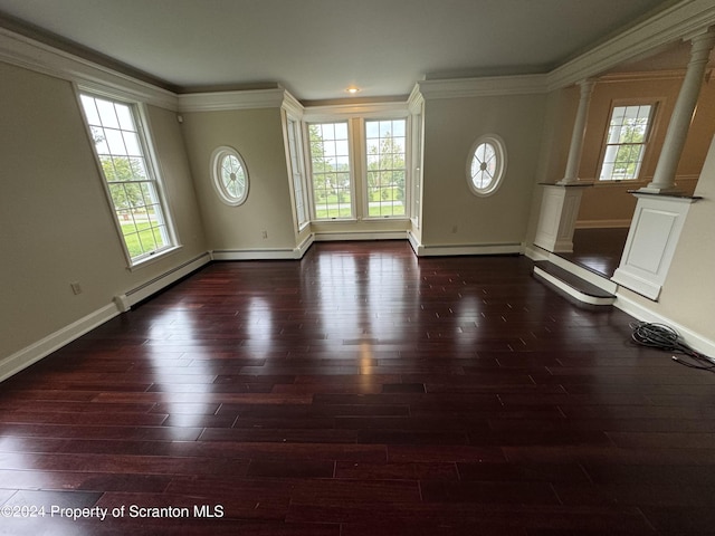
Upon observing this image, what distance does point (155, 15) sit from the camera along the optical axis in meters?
2.37

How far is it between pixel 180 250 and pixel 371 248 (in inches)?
128

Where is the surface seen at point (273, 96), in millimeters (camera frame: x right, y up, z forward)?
(-1272, 2586, 4266)

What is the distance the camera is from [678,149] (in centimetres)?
254

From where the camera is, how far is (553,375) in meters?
2.07

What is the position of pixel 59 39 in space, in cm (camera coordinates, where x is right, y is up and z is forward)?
(-284, 218, 270)

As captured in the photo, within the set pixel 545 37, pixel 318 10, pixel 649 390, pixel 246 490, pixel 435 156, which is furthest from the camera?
pixel 435 156

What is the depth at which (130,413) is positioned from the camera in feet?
6.15

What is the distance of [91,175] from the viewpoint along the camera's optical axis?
303 centimetres

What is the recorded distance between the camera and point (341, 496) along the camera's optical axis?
134 cm

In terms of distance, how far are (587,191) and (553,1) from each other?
12.7 feet

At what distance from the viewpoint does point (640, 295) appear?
278 cm

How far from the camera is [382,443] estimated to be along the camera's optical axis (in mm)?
1593

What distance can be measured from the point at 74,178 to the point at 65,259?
83cm

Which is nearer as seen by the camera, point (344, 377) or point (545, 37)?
point (344, 377)

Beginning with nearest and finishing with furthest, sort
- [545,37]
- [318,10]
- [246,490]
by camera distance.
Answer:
[246,490], [318,10], [545,37]

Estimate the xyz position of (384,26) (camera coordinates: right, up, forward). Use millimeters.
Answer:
(258, 2283, 2670)

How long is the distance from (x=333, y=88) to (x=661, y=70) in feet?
16.7

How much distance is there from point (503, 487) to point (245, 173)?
4.97 m

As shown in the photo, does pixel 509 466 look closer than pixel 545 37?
Yes

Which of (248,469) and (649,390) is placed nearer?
(248,469)

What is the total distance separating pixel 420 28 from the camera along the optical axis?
9.00ft

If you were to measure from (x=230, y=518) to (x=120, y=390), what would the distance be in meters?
1.45
